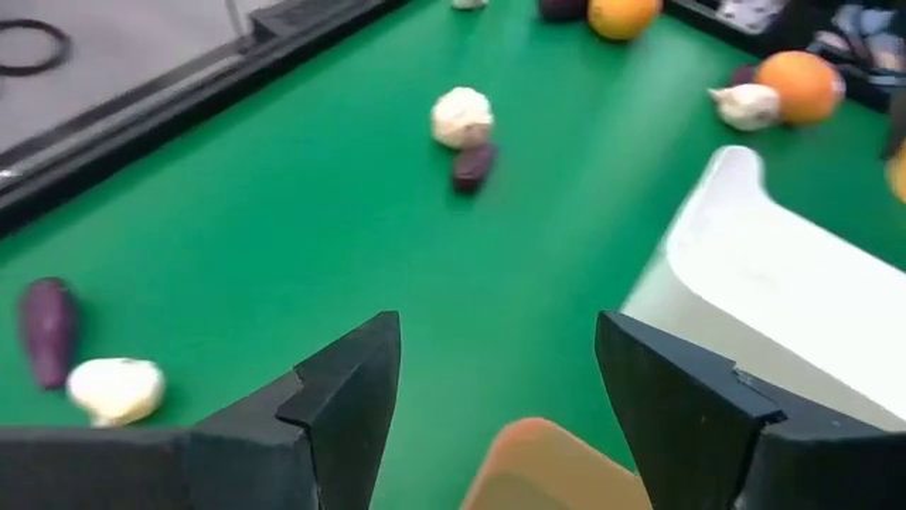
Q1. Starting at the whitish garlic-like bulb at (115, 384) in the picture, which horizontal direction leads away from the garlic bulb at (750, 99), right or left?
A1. Left

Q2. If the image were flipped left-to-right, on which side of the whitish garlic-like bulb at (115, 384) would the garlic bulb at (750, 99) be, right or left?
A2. Left

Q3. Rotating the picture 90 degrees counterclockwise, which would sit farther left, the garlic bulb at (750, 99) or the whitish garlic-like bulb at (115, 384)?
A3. The garlic bulb

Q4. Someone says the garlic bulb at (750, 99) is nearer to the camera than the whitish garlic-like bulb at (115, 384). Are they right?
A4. No

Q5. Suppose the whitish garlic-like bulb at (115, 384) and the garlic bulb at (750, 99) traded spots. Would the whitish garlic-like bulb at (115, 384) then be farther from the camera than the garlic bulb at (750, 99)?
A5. Yes

